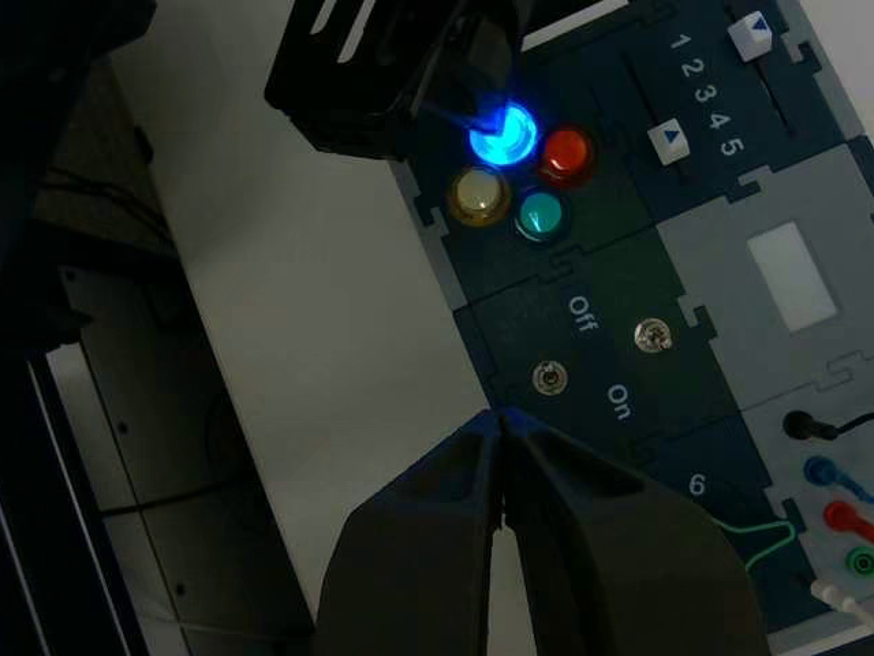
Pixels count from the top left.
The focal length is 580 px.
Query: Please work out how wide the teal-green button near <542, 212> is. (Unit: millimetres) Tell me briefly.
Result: Around 22 mm across.
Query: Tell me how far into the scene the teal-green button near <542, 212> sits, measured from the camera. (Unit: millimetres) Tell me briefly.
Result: Depth: 280 mm.
